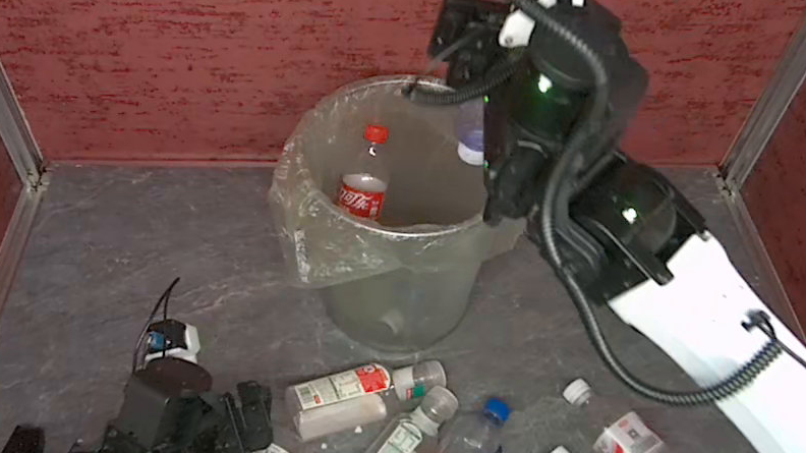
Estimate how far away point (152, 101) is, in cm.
116.8
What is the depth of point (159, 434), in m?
0.60
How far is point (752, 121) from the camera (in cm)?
117.8
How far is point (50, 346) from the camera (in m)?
1.02
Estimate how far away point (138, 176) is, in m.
1.23
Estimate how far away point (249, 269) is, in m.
1.10
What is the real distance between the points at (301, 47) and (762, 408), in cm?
80.8
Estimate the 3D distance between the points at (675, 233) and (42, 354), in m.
0.86
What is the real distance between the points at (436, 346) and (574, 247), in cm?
59.8
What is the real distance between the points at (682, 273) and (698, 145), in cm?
88.2
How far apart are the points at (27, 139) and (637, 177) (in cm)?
104.9
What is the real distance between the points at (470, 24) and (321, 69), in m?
0.62
